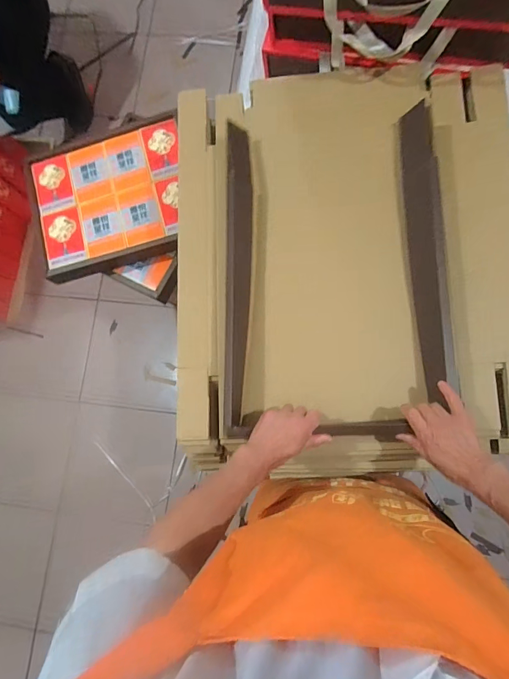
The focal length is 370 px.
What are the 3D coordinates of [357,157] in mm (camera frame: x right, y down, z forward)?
(190, -325, 685)

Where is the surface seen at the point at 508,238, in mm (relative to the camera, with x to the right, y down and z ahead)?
(426, -166, 601)

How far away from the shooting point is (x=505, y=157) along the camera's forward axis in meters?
0.64

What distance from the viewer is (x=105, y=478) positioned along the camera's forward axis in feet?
4.96

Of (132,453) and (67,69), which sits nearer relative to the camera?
(132,453)

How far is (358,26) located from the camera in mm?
688

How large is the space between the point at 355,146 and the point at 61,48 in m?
1.87

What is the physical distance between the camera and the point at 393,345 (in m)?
0.62

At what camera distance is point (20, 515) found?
1567 mm

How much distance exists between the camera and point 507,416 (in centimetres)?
55.8

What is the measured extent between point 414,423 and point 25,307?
165.2 centimetres

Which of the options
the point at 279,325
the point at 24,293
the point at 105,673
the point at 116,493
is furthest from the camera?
the point at 24,293

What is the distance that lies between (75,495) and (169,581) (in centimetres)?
146.1

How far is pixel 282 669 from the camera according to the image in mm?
193

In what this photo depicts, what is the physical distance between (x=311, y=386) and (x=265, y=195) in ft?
1.15

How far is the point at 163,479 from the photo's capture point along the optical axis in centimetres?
152.9

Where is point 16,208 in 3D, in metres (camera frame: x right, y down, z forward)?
(-0.974, -0.530, 1.681)

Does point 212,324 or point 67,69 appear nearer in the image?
point 212,324

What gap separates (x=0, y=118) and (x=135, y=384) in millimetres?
1005

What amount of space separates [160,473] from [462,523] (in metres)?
1.17

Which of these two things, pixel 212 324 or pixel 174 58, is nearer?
pixel 212 324

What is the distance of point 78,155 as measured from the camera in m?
1.09

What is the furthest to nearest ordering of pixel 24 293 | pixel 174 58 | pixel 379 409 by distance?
pixel 174 58
pixel 24 293
pixel 379 409
